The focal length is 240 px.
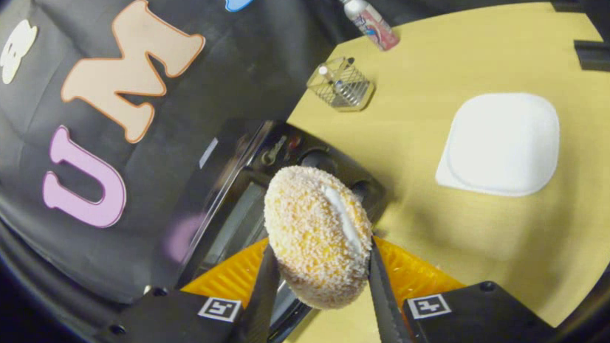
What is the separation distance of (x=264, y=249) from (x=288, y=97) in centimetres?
69.1

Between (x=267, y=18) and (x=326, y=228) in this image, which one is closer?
(x=326, y=228)

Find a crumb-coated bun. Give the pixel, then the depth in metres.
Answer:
[319,234], 0.113 metres

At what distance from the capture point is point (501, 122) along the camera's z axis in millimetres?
204

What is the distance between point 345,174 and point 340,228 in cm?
11.2

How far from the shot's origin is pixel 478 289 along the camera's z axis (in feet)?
0.204

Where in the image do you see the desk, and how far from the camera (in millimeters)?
(511, 240), 154 millimeters

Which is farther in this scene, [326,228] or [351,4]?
[351,4]

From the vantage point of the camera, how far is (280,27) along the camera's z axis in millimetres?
659

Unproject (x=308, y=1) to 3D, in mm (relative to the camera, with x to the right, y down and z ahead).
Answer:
(-4, -699, 671)

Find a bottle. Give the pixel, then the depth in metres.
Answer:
(368, 20), 0.412 metres

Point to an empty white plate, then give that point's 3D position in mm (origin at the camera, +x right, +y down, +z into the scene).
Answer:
[501,143], at (212, -28, 197)

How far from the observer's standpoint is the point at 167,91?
559mm

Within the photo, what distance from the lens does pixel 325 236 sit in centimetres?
11.2

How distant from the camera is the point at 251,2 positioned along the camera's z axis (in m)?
0.583

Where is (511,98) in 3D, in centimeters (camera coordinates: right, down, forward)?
(24.6, -9.3, 19.8)

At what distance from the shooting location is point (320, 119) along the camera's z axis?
20.83 inches

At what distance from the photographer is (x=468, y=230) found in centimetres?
19.5

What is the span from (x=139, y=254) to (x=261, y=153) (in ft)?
2.565

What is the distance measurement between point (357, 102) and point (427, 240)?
0.308 metres

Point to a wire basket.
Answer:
(340, 84)

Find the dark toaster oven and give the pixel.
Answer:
(247, 197)

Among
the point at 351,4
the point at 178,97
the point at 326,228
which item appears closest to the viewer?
the point at 326,228
